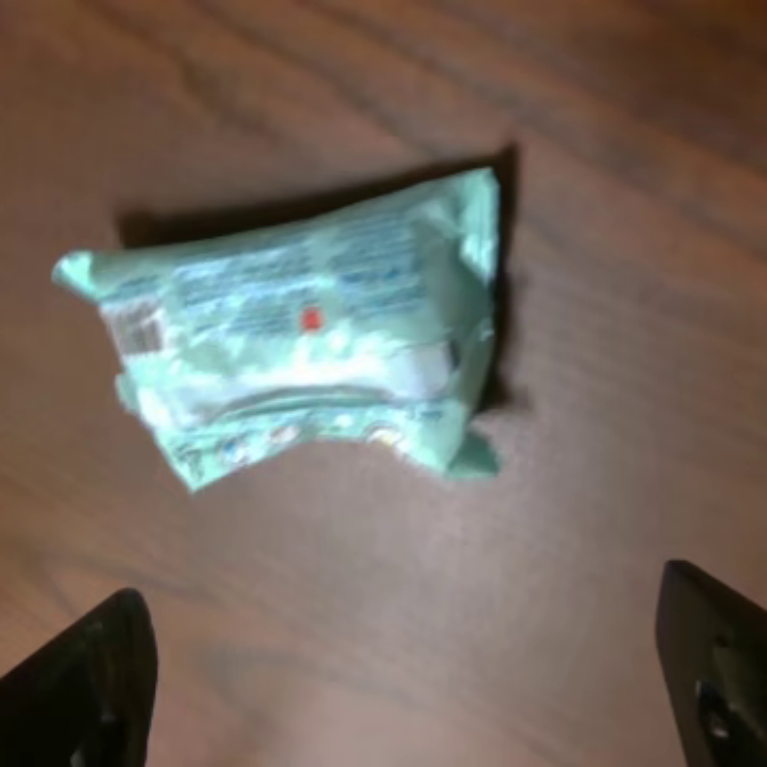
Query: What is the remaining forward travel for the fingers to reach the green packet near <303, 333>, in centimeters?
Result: about 8.6 cm
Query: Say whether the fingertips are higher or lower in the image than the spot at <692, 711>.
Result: higher
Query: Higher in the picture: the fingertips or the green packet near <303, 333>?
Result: the green packet near <303, 333>
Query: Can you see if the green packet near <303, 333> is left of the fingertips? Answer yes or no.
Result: yes
